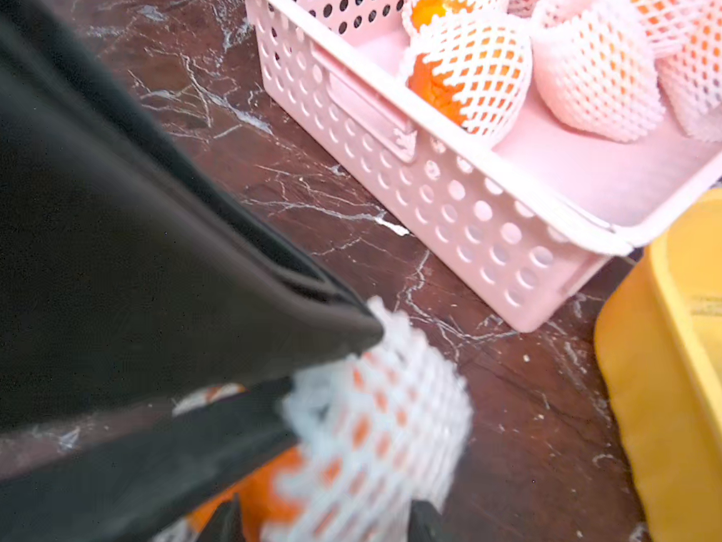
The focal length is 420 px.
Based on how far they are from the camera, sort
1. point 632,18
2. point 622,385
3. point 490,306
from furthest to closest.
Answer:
point 632,18
point 490,306
point 622,385

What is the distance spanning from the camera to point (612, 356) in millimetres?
194

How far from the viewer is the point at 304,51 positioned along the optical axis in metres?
0.23

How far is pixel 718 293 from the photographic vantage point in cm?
23.4

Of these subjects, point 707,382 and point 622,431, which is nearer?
point 707,382

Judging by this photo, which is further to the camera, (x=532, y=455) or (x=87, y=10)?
(x=87, y=10)

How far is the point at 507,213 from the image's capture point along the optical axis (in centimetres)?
17.7

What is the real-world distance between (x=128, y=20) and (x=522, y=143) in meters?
0.34

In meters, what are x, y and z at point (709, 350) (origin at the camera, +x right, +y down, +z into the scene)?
(0.168, 0.036, 0.222)

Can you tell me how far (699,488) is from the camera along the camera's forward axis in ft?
0.47

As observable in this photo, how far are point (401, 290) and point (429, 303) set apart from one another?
0.053 ft

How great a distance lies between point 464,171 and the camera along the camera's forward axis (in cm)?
18.4

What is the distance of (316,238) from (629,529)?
0.18 m

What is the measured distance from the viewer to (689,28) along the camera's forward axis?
29.9 centimetres

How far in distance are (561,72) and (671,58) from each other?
0.368ft

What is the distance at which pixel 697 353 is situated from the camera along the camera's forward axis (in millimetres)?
145

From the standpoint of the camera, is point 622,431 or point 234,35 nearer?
point 622,431

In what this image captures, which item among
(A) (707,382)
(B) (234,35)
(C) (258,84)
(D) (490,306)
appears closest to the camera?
(A) (707,382)

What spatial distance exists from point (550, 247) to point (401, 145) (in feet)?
0.27

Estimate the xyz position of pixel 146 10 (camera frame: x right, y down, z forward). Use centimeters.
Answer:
(-19.1, -21.4, 36.0)

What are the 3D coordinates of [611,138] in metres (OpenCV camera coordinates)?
(0.166, -0.083, 0.305)

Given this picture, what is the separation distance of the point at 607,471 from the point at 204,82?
331mm

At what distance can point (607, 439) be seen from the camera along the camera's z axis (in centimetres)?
19.5
